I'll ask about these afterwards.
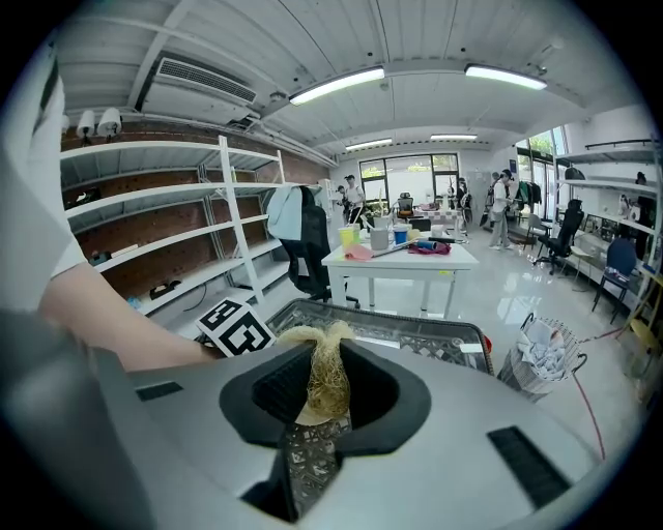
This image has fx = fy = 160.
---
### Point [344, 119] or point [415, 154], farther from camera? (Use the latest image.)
point [415, 154]

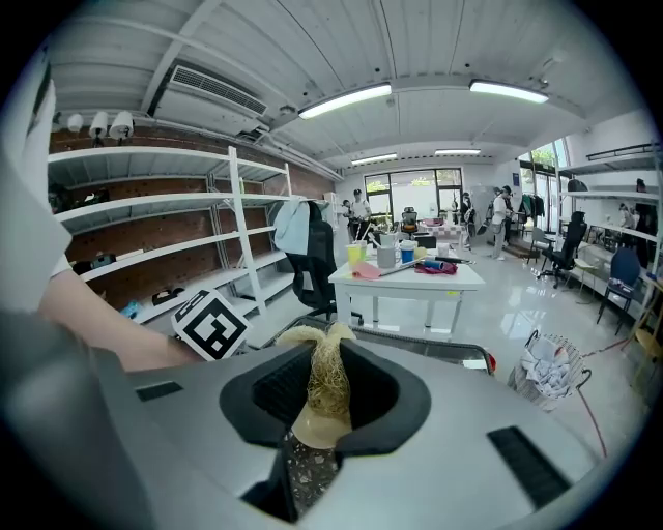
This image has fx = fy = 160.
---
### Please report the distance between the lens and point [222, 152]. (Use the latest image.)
about 1.77 m

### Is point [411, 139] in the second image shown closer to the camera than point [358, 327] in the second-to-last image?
no

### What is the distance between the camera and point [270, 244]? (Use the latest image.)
about 2.76 m

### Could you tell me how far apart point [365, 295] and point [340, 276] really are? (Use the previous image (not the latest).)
about 1.12 m

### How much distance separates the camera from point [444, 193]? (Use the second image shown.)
about 3.97 m

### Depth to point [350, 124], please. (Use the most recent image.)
about 2.51 m

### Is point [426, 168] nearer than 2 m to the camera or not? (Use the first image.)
no

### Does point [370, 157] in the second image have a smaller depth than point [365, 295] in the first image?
no

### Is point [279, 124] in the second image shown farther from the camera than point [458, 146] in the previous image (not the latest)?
no

